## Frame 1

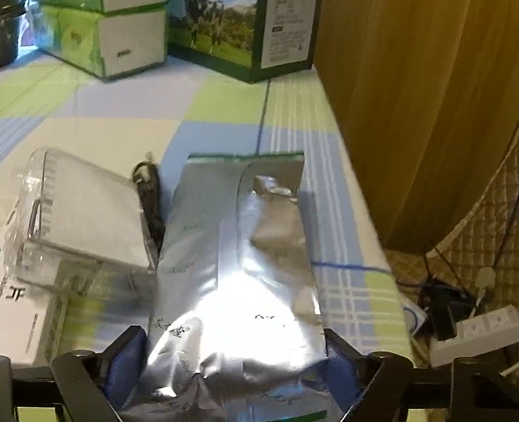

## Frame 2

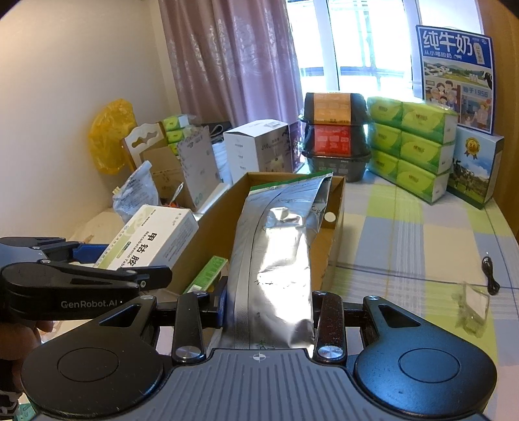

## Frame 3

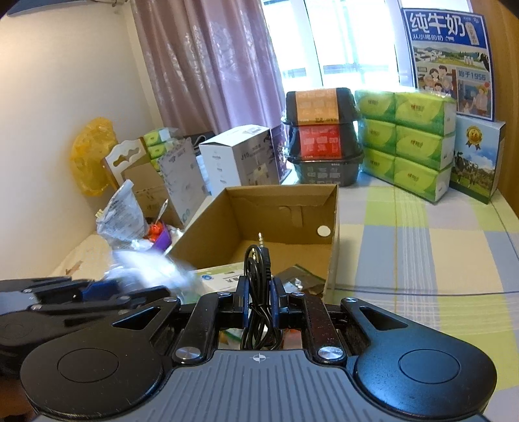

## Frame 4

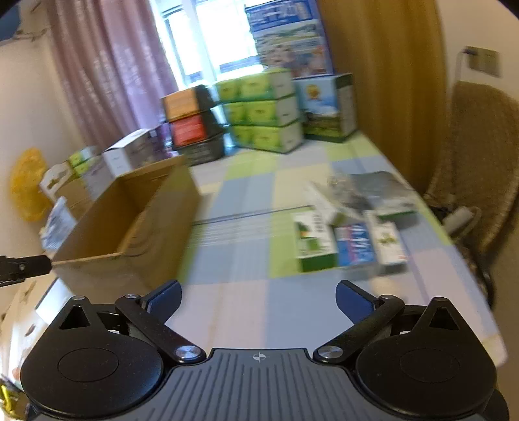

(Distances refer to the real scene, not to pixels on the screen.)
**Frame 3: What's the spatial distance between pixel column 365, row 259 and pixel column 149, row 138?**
138.8 centimeters

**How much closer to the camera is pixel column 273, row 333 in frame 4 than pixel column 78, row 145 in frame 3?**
82.2 centimeters

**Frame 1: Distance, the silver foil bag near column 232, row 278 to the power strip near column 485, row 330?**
50.9 centimeters

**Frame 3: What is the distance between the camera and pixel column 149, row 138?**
131.6 centimeters

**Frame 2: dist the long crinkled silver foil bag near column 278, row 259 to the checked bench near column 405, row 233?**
47.7 centimeters

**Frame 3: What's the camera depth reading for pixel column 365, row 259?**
40.3 centimeters

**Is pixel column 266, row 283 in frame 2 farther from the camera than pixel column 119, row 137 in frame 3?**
No

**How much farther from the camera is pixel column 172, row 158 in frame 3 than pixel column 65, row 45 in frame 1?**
71.5 centimeters

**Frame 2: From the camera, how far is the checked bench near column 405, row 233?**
46.5 centimeters

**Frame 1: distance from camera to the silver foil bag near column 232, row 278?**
14.0 centimeters

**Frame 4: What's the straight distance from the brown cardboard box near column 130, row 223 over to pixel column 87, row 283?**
29.4 centimeters

